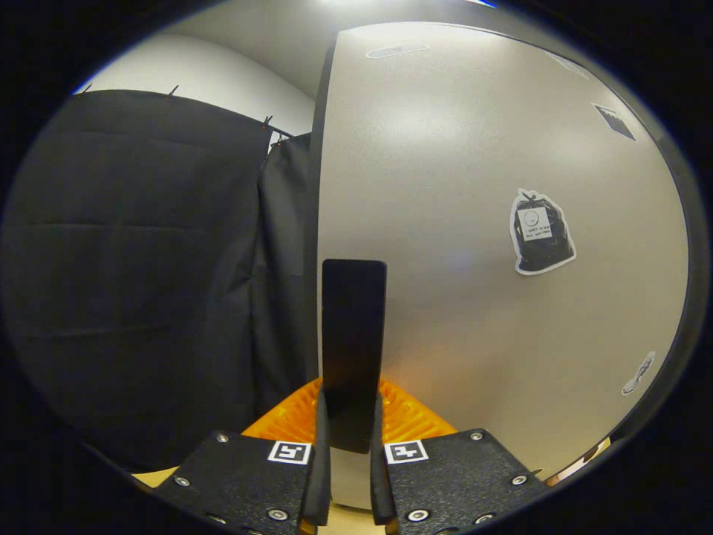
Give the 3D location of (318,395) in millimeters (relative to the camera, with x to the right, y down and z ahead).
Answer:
(-21, 80, 111)

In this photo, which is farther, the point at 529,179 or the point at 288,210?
the point at 288,210

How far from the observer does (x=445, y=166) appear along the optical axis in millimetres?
128

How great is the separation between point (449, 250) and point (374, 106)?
135mm

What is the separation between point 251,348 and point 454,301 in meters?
0.84

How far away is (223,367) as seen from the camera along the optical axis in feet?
2.19

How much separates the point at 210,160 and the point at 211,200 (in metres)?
0.21

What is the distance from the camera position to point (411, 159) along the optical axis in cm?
13.6

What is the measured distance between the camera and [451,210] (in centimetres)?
12.9

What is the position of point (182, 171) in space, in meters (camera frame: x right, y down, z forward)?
(-0.629, -0.406, 0.618)

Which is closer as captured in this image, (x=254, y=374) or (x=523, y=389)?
(x=523, y=389)

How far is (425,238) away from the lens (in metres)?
0.14

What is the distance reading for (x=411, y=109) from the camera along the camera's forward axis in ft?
0.43

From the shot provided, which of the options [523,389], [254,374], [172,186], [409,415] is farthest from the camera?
[254,374]

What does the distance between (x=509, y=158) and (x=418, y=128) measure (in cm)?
6.5

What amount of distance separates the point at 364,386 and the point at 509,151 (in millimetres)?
182

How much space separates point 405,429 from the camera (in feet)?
0.26

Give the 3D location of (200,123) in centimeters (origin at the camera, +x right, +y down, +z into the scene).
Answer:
(-63.7, -68.8, 63.8)

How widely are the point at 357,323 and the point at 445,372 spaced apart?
77 mm

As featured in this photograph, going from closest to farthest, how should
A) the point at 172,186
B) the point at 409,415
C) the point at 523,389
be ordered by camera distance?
the point at 409,415
the point at 523,389
the point at 172,186

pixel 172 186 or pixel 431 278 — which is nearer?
pixel 431 278

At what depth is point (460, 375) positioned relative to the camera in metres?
0.13

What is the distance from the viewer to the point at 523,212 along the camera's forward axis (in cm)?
11.1
